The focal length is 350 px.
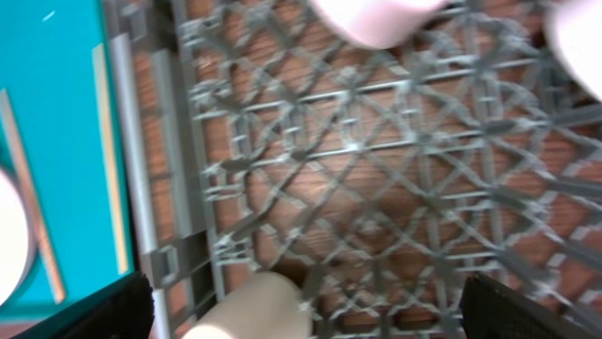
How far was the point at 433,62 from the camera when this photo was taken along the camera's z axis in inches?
11.61

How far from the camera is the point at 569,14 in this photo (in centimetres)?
21.8

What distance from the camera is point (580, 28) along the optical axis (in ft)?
0.685

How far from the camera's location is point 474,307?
0.291 feet

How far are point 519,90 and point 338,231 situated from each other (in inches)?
7.70

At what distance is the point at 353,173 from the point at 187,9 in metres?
0.233

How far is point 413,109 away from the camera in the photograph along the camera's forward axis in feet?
0.992

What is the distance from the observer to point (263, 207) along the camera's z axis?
1.088 feet

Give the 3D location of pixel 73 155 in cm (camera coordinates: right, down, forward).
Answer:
(-24.6, -1.5, 37.5)

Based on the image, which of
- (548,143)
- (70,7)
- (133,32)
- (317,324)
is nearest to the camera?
(133,32)

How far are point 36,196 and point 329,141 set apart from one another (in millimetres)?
334

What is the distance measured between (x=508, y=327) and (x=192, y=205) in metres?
0.275

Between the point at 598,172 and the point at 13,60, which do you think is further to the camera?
the point at 13,60

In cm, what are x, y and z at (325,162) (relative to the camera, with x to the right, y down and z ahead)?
(2.3, -0.7, 32.3)

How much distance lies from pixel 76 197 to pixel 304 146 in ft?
0.850

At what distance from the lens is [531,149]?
0.286 metres

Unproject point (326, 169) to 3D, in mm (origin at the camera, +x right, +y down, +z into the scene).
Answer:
(24, 0, 323)

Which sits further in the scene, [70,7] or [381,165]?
[70,7]

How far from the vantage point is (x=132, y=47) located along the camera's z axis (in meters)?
0.259

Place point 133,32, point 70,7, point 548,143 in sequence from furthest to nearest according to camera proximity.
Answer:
point 70,7 > point 548,143 > point 133,32

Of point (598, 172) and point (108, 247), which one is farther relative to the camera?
point (108, 247)

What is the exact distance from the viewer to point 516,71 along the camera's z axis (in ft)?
0.938

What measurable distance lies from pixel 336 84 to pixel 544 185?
7.94 inches
